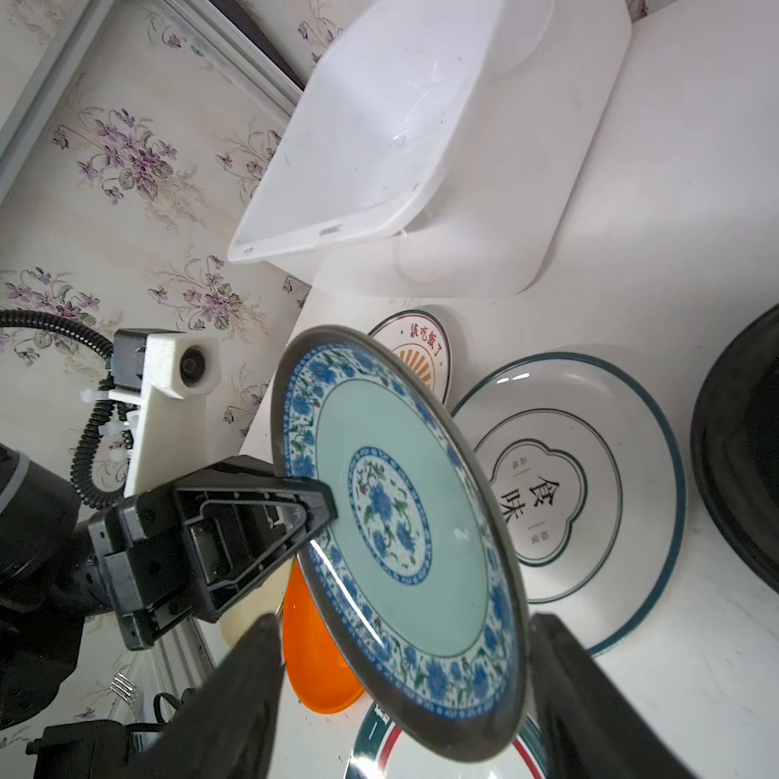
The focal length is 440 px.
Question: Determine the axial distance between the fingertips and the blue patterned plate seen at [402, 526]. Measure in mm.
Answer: 67 millimetres

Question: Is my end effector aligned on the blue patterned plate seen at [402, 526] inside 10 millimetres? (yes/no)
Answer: No

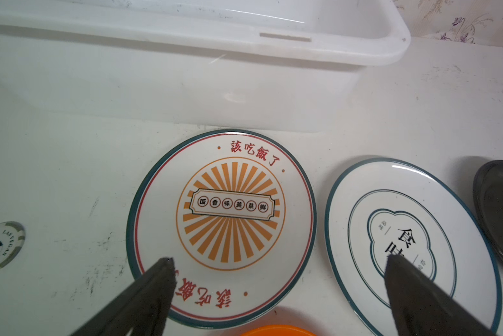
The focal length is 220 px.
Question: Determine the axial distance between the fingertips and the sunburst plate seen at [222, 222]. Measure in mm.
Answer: 102 millimetres

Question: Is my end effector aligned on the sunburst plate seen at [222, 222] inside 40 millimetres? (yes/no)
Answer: No

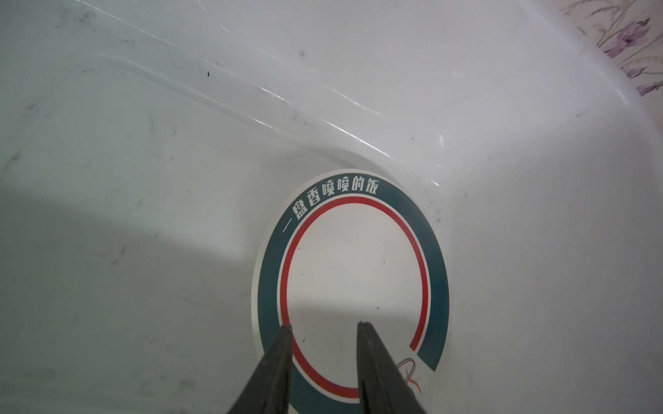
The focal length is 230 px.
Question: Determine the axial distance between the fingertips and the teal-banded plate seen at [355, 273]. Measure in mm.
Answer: 90 millimetres

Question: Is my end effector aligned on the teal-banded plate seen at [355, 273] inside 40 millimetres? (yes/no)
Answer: No

